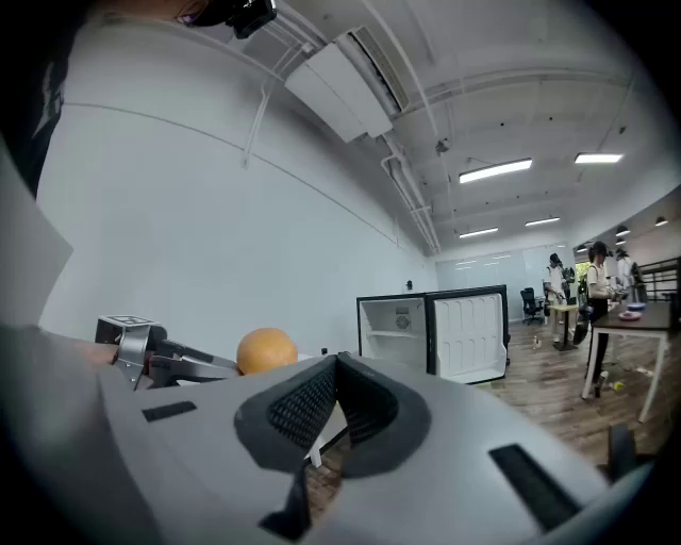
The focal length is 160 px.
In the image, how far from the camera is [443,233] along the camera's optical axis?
4392mm

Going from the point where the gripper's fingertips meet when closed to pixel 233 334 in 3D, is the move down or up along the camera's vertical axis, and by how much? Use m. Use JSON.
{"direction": "down", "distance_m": 0.226}

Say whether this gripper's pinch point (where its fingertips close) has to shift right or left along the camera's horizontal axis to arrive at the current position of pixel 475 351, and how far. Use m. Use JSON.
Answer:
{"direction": "right", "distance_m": 0.585}

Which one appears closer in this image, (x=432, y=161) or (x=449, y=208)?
(x=432, y=161)

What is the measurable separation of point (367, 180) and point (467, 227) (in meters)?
3.843

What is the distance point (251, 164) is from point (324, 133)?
3.664ft

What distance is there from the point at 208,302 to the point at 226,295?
86 mm

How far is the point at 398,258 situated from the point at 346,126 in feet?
6.462

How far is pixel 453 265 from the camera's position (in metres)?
4.305

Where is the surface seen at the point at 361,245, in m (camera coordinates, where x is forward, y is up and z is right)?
(1.633, 0.283, 0.209)

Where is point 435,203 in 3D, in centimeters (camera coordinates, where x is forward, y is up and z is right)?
(350.9, 172.9, 237.2)

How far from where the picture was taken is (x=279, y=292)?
846mm

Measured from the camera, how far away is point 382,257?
2023 millimetres

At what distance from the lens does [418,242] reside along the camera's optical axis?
13.486 ft

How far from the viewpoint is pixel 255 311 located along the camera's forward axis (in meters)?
0.723

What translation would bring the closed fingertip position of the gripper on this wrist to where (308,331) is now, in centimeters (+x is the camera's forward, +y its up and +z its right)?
(84.7, -31.2, -19.7)

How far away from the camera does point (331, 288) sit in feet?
3.876

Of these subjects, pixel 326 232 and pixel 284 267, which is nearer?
pixel 284 267

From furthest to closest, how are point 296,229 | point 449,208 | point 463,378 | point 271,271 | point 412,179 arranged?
1. point 449,208
2. point 412,179
3. point 296,229
4. point 271,271
5. point 463,378

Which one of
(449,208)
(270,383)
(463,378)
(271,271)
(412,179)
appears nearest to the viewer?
(270,383)

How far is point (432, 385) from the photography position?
0.063m

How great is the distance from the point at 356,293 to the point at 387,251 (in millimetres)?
1028

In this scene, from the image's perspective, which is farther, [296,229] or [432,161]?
[432,161]

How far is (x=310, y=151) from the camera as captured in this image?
1190 mm

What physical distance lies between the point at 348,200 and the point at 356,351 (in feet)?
4.753

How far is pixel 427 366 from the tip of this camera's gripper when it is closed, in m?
0.728

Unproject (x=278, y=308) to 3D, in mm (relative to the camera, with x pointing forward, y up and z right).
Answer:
(824, -191, -338)
